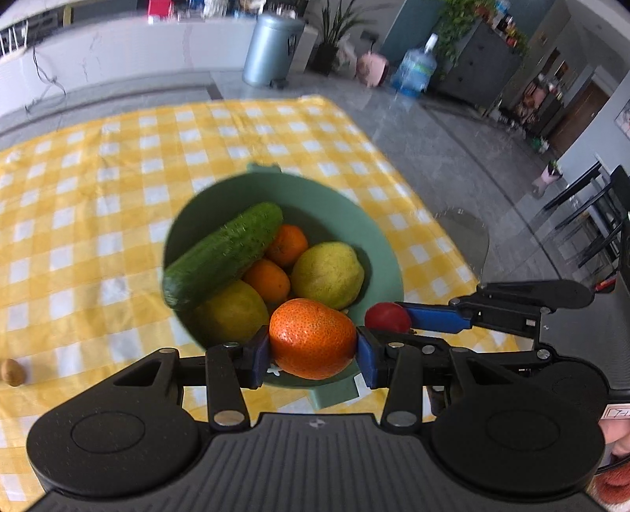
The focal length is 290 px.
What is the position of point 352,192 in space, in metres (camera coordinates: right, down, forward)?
(0.052, -0.104, 0.421)

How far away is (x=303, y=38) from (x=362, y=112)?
0.59 m

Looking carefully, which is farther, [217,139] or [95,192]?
[217,139]

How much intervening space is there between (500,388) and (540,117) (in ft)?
17.89

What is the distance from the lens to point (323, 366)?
12.4cm

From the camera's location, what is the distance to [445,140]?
1763 mm

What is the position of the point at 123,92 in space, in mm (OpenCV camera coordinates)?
(-928, -819, 1011)

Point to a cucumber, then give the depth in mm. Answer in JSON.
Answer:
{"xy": [224, 253], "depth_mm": 191}

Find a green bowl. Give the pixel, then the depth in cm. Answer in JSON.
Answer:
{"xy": [366, 232], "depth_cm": 28.5}

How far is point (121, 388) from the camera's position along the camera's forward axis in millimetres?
60

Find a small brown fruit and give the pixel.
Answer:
(12, 372)

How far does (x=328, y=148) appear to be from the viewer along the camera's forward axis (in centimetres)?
46.5

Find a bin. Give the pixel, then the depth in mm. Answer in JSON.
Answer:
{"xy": [271, 49], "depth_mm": 1173}

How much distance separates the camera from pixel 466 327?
16.5 centimetres

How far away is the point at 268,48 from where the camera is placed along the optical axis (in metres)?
1.16

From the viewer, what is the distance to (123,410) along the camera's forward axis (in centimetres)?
5.3

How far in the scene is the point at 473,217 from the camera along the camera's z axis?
72.2 cm

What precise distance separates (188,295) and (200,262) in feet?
0.07

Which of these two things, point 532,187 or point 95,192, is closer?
point 95,192

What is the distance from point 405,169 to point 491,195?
0.72m

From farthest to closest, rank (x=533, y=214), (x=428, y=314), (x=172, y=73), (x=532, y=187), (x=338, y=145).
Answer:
(x=532, y=187) → (x=533, y=214) → (x=172, y=73) → (x=338, y=145) → (x=428, y=314)
